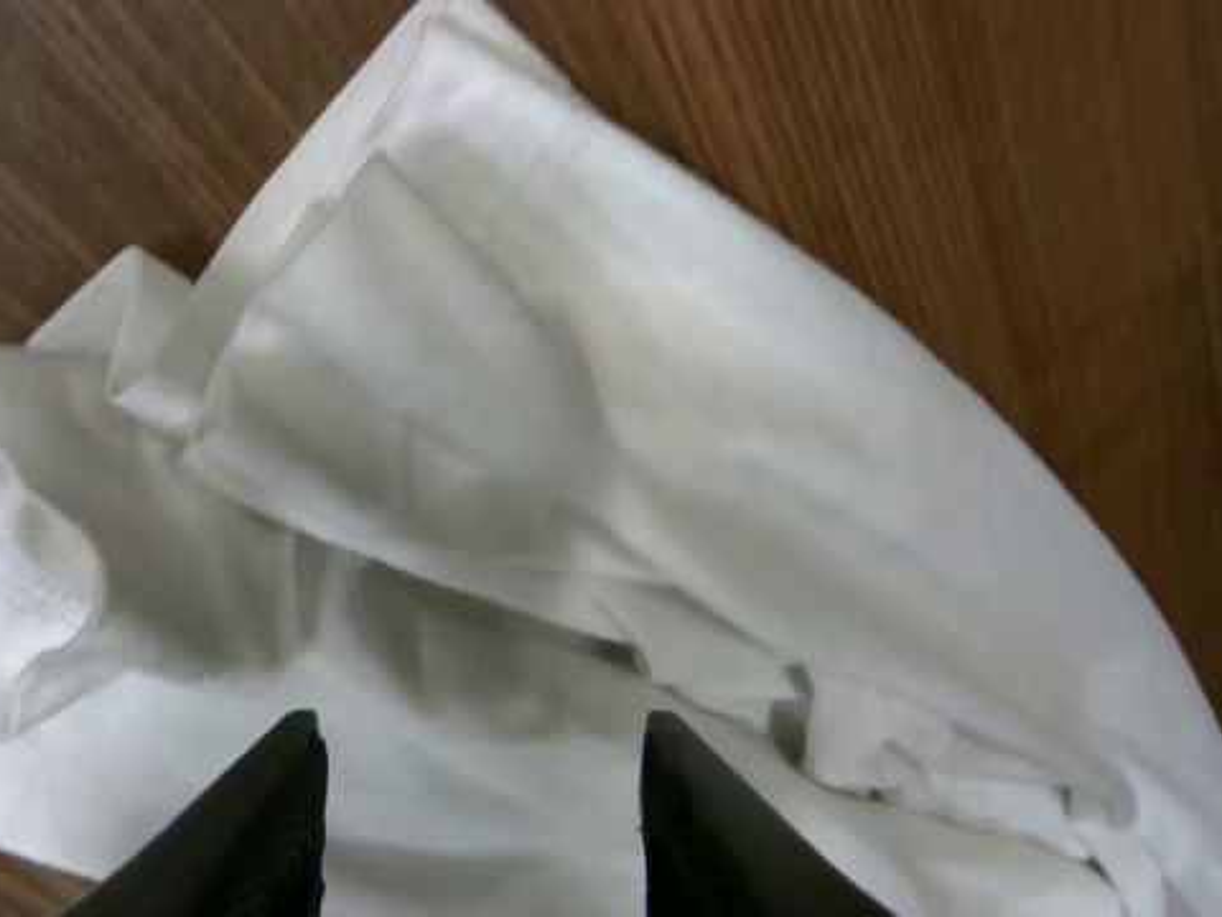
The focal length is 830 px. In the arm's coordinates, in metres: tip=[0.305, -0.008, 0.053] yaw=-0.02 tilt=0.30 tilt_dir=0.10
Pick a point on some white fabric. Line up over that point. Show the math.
White fabric: at (484, 482)
Going straight down, the gripper lands at: (408, 572)
Gap right in the picture ≈ 0.013 m
Gap up in the picture ≈ 0.013 m
Picture right, in the arm's axes = (cos(yaw), sin(yaw)) = (cos(-0.02), sin(-0.02)) = (1.000, -0.020)
Picture up, in the arm's axes = (-sin(yaw), cos(yaw)) = (0.020, 1.000)
Move = gap right × picture right + gap up × picture up = 0.013 × (1.000, -0.020) + 0.013 × (0.020, 1.000) = (0.013, 0.013) m
Goal = tip + move = (0.305, -0.008) + (0.013, 0.013) = (0.318, 0.005) m
Length of the move = √(0.013² + 0.013²) = 0.018 m
Already lined up (within 0.02 m)? 0.018 < 0.02, so yes
